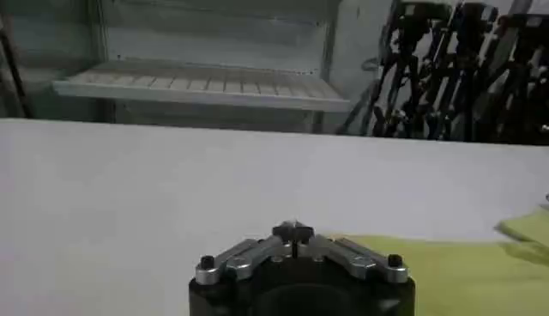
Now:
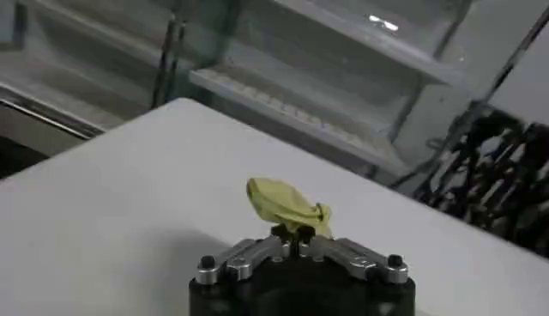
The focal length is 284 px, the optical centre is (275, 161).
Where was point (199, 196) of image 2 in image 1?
out of view
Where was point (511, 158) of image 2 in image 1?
[448, 51]
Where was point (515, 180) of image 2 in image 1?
[459, 73]
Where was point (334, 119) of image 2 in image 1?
[255, 78]
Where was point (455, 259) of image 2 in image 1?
[422, 196]
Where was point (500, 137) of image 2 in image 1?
[431, 32]
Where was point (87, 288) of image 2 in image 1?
out of view
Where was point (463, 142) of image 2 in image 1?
[397, 51]
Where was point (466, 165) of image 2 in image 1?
[407, 75]
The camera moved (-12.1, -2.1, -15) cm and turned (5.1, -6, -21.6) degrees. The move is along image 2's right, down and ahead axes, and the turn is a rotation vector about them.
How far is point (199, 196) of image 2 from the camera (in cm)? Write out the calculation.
Same point in image 1: out of view, so can't triangulate
Estimated depth ≈ 35.2 cm
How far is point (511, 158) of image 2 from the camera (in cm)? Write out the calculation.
Same point in image 1: (448, 51)
Lens distortion: small
With the camera's turn undone = (448, 51) rotated by (-5.1, 6, 21.6) degrees = (513, 151)
Disparity in y = 151 − 158 = -7 px, too small to triangulate
Estimated depth ≈ 124.2 cm
